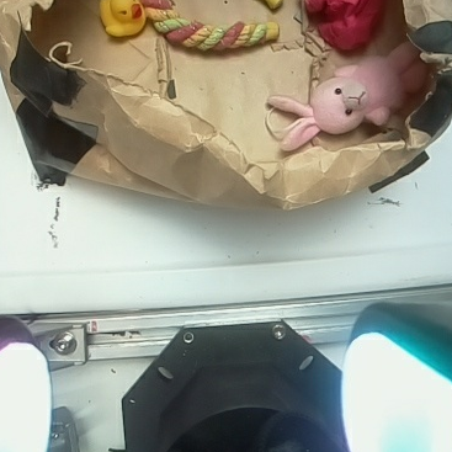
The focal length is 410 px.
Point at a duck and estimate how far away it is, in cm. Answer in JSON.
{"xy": [121, 14], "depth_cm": 27.5}
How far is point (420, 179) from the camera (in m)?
0.28
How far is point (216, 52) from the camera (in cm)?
29.7
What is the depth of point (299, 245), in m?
0.28
